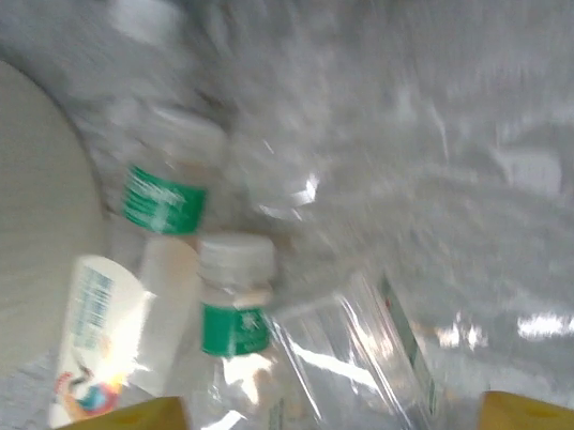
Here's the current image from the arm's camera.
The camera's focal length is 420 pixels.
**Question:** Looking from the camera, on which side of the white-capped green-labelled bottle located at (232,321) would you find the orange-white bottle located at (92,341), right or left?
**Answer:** Left

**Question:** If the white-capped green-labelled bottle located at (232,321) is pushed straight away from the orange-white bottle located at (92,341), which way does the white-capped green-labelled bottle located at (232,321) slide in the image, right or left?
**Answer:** Right

